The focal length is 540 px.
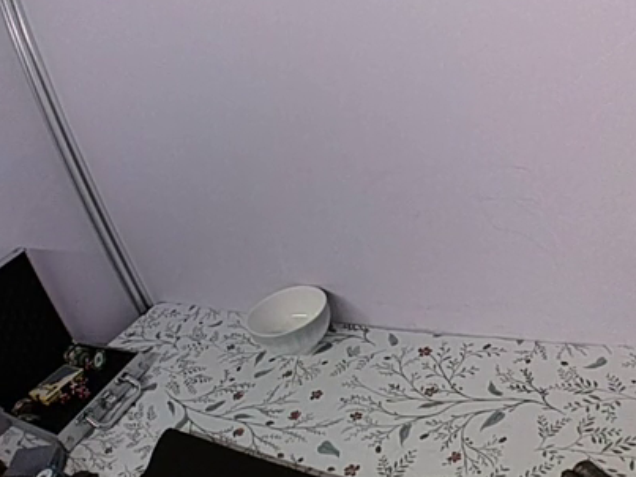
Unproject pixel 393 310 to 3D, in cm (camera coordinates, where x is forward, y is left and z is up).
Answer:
(70.5, -10.0, -9.5)

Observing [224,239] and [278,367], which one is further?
[224,239]

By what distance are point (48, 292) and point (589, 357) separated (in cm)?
89.4

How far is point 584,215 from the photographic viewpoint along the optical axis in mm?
492

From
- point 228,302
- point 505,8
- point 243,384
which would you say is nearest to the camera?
point 505,8

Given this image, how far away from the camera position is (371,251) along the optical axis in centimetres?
67.6

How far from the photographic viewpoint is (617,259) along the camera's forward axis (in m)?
0.492

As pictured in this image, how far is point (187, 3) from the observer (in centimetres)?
63.3

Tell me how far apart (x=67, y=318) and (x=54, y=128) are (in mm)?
360

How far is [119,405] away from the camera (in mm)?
758

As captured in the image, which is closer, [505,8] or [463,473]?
[505,8]

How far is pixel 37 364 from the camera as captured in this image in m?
0.853

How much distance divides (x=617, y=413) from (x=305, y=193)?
450 millimetres

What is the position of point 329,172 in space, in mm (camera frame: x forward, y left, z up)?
(647, -13, 79)

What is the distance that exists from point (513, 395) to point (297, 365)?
0.990 feet

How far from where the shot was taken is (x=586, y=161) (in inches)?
18.29

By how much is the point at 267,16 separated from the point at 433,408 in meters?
0.478

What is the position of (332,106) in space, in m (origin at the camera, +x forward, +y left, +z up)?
(0.595, -0.016, 0.148)

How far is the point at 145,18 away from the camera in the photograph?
68.4 centimetres

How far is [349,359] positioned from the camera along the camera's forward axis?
69.8cm

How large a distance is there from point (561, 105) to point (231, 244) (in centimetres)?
53.2

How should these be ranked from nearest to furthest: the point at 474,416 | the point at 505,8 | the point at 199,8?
the point at 505,8
the point at 474,416
the point at 199,8

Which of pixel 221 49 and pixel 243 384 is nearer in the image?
pixel 221 49
